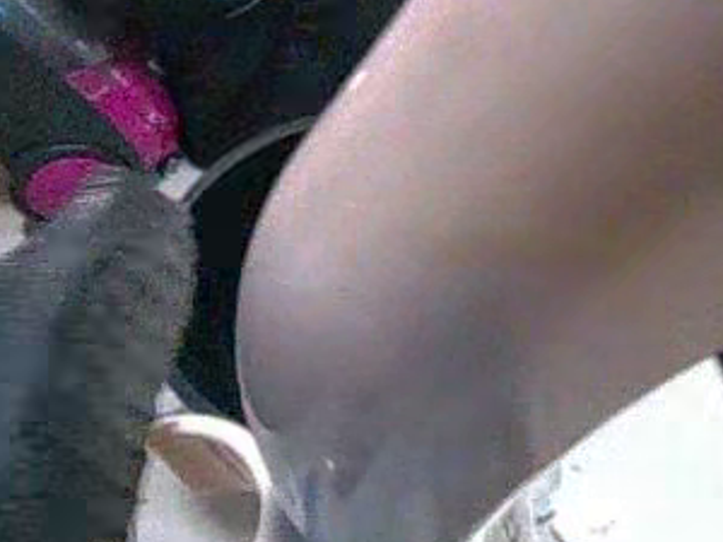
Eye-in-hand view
Please verify whether the lens is less than 20 inches from the surface at (304, 39). Yes or no? No.
Could you figure out which of the surface at (83, 3) and the surface at (531, 444) is farther away? The surface at (83, 3).
Okay, the surface at (642, 179) versus the surface at (692, 538): which one's closer to the camera? The surface at (642, 179).
I'd like the distance from the camera to the surface at (678, 495). Use inches. 30.0 inches.
Give the depth of the surface at (8, 189) relative to the camera. Use inches. 41.3 inches.
Give an estimate of the distance between the surface at (692, 538) and the surface at (678, 495). Use inches. 1.3 inches.
